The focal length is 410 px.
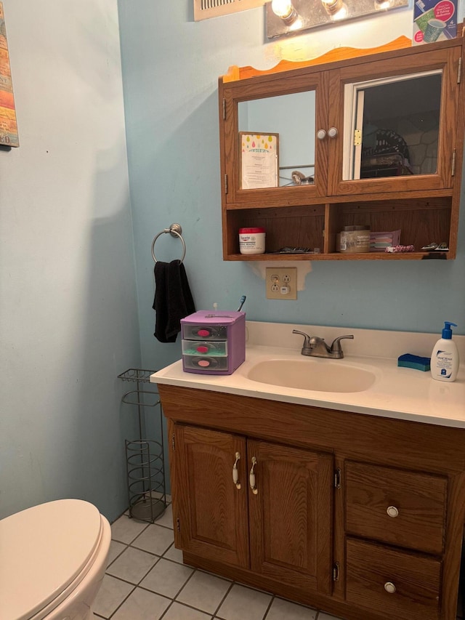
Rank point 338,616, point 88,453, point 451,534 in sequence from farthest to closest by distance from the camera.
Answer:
point 88,453 > point 338,616 > point 451,534

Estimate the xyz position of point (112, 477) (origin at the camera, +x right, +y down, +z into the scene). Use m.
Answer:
(-0.56, 0.78, 1.89)

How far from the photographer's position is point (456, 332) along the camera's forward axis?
1.45 meters

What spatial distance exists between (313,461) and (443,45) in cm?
129

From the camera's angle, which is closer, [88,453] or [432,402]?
[432,402]

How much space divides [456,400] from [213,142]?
131cm

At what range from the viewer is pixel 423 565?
1.18 metres

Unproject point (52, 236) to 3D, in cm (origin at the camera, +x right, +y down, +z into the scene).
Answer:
(-67, -28, 153)

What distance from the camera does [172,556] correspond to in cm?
170

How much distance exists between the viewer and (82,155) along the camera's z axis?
1.64m

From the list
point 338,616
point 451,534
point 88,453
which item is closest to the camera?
point 451,534

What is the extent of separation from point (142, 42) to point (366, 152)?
1.13 metres

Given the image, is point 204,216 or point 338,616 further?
point 204,216

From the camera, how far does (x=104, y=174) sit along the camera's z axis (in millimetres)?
1759

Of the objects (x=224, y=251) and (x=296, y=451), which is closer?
(x=296, y=451)

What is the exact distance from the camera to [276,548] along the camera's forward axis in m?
1.40

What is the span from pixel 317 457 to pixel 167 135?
56.6 inches

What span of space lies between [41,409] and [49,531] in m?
0.46

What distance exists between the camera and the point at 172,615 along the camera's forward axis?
1434mm

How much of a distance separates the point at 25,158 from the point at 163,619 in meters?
1.66

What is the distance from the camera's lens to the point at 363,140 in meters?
1.33

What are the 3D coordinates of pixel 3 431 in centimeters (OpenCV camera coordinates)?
(-77, 41, 138)

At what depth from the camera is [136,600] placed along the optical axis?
1.51 metres
